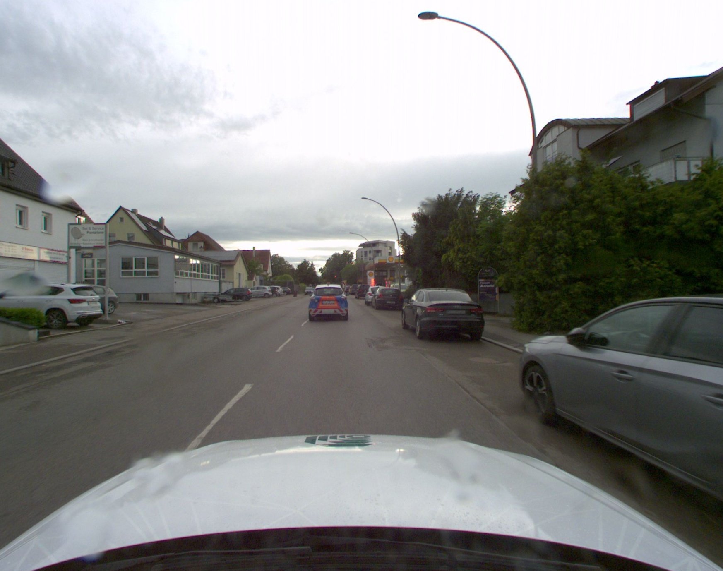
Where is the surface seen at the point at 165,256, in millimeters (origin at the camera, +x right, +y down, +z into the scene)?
(-16523, -2398, 32535)

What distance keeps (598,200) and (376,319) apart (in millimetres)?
8950

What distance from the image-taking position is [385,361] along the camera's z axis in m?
7.95

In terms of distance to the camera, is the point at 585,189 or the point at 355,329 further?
the point at 355,329

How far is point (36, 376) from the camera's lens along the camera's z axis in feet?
23.0

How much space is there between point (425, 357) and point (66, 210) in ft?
96.0

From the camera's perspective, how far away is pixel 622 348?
342cm

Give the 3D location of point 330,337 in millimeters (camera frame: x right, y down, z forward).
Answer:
(-927, 1449, 11356)

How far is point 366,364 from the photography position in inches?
301

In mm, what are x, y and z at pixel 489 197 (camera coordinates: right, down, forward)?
(5896, -4041, 19196)

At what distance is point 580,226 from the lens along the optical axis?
11.2 meters

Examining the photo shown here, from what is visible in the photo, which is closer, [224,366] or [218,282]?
[224,366]

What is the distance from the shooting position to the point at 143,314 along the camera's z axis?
20.3 metres

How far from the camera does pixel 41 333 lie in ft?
37.6

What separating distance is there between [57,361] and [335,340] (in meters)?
6.57

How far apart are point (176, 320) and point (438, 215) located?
1620 centimetres

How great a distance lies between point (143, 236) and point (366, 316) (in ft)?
147

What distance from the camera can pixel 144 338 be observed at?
1264cm

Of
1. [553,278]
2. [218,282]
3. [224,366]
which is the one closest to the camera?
[224,366]

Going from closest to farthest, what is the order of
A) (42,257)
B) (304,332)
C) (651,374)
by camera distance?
(651,374) < (304,332) < (42,257)

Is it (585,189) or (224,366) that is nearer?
(224,366)

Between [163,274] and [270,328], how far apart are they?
22.3 metres

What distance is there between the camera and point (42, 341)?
429 inches
